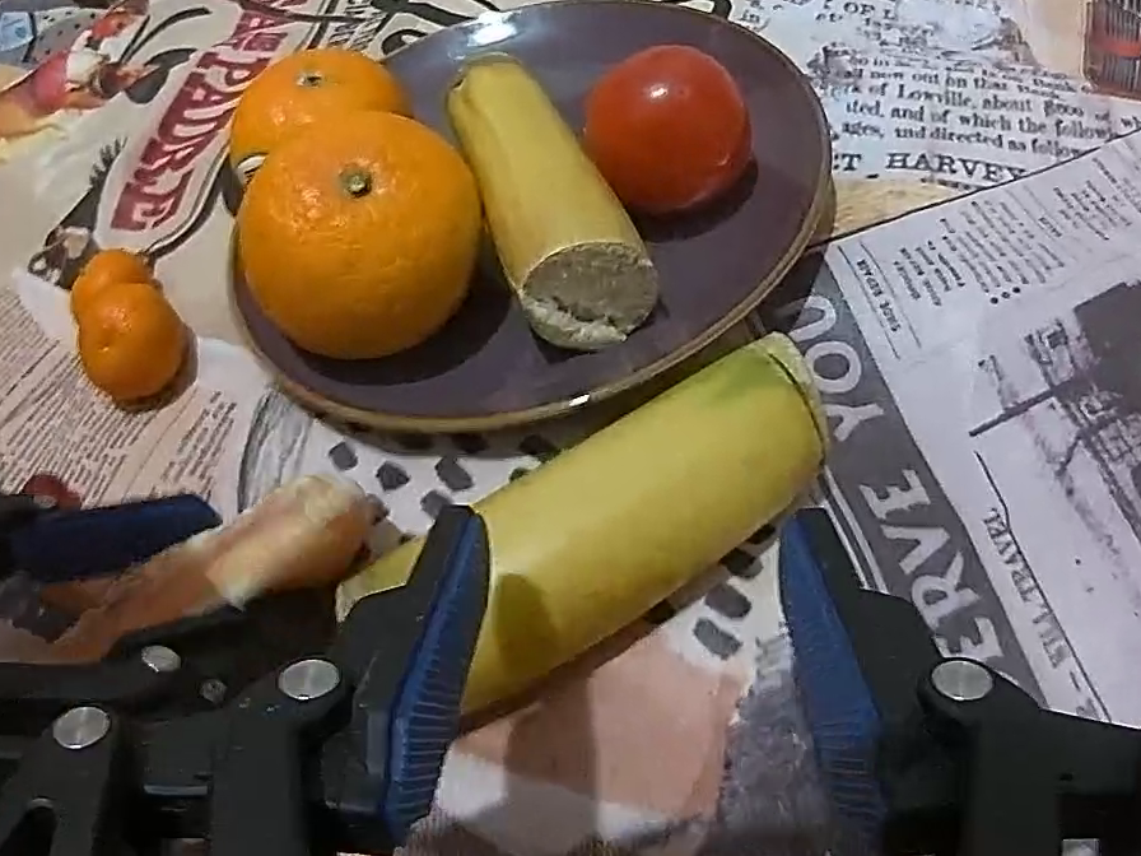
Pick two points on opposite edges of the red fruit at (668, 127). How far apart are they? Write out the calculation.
Actual span ≈ 4.7 cm
Edges: (622, 61), (717, 197)
Span in pixels = √((717 − 622)² + (197 − 61)²) = 166 px
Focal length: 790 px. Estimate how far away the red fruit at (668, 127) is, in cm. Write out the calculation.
Distance from the camera = focal length × actual span / span in pixels = 790 × 4.7 / 166 = 22.4 cm
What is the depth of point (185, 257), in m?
0.26
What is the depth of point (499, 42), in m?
0.29
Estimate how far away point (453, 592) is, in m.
0.09
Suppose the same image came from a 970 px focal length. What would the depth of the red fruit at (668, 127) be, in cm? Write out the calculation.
Distance from the camera = focal length × actual span / span in pixels = 970 × 4.7 / 166 = 27.5 cm
